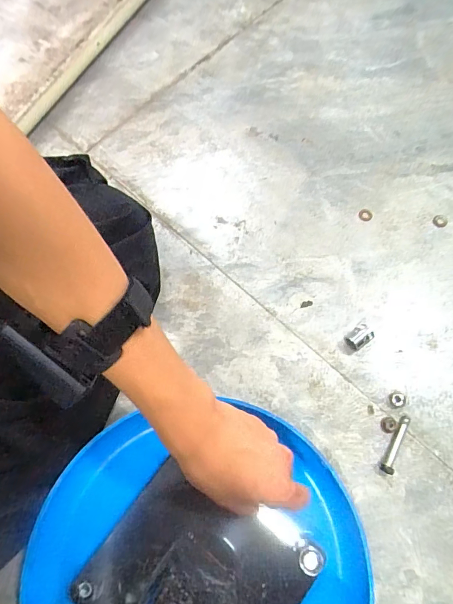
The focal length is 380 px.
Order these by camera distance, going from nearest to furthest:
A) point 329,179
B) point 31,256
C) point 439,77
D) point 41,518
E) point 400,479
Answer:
1. point 31,256
2. point 41,518
3. point 400,479
4. point 329,179
5. point 439,77

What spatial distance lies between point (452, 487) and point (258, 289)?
277 millimetres

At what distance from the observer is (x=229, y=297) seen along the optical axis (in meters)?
0.442

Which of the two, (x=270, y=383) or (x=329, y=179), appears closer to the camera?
(x=270, y=383)

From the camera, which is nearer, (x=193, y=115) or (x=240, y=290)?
(x=240, y=290)

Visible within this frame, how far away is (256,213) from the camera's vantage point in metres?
0.480

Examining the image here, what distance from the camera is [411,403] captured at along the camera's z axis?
15.80 inches

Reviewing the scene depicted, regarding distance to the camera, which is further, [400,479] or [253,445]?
[400,479]

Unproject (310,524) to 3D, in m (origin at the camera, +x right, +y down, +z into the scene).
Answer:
(0.079, 0.210, 0.361)

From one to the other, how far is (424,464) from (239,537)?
0.198 m

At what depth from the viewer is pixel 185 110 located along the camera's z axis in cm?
53.2

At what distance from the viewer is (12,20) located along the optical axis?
565 mm

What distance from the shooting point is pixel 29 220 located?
184mm

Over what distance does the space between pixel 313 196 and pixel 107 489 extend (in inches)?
15.84

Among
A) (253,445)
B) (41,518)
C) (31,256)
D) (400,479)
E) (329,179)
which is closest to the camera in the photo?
(31,256)

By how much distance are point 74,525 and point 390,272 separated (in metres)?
0.420

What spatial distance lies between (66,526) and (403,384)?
35.7 cm

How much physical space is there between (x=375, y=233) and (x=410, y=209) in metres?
0.057

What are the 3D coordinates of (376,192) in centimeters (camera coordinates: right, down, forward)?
(19.0, -13.8, 48.6)

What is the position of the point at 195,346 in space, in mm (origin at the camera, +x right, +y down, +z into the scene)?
(-34, 49, 423)

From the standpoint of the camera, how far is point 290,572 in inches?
12.84

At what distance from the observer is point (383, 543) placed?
1.184 ft

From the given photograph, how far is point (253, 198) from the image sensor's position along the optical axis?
0.486 m
